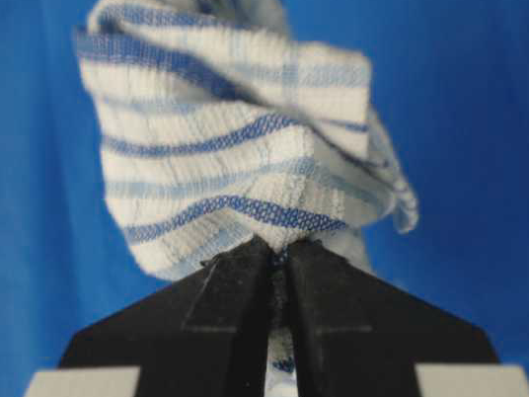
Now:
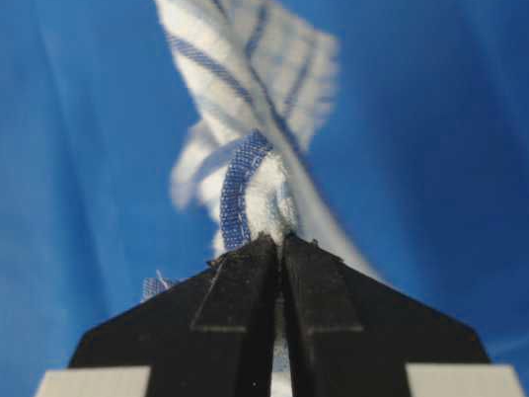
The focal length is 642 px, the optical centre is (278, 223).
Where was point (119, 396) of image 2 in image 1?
on the gripper
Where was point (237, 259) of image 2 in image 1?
on the gripper
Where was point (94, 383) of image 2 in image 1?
on the gripper
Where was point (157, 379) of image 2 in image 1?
on the gripper
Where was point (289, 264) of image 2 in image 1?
on the gripper
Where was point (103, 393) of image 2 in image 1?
on the gripper
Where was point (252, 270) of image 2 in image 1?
on the gripper
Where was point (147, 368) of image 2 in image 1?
on the gripper
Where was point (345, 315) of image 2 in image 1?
on the gripper
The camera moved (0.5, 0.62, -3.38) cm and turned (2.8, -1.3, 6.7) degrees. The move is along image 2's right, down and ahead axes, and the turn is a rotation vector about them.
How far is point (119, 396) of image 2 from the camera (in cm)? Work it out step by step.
In image 1: it moves with the camera, so can't triangulate
Estimated depth ≈ 7.8 cm
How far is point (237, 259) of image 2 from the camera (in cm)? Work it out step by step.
In image 1: it moves with the camera, so can't triangulate
Estimated depth ≈ 13.0 cm
